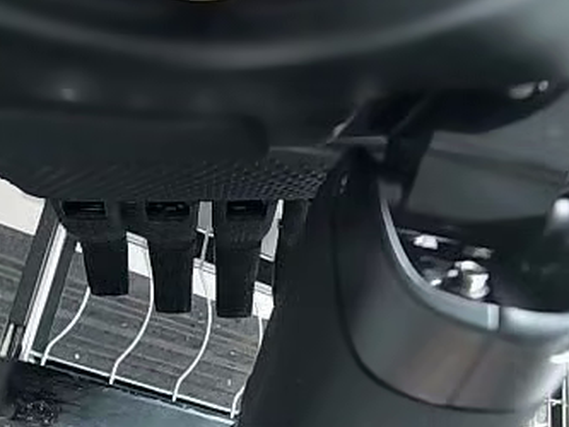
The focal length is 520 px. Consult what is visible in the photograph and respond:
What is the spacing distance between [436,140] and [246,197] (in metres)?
0.037

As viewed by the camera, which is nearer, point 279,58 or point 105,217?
point 279,58

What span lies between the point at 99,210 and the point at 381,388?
0.278ft

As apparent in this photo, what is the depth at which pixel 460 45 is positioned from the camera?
5.7 cm

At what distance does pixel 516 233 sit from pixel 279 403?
0.036 meters

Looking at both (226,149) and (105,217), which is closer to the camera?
(226,149)

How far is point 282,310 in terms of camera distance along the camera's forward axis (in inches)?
2.70

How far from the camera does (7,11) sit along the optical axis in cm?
5.1

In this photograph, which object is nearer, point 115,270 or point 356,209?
point 356,209

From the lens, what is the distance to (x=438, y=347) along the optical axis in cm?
5.8

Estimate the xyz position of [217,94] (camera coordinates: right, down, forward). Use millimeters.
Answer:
(-8, -13, 59)

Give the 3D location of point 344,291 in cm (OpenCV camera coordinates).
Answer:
(0.7, 0.9, 6.1)

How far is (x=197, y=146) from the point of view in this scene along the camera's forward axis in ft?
0.221

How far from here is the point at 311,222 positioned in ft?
0.215

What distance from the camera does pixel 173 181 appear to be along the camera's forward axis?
8.1 centimetres

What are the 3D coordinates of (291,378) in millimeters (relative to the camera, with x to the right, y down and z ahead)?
(1, 22, 68)

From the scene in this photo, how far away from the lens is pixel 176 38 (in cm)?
5.5

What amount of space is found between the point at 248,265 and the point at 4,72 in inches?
4.92

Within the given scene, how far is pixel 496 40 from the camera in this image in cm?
5.7

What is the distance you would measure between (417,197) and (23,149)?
0.049m

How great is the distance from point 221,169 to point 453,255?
0.035 meters
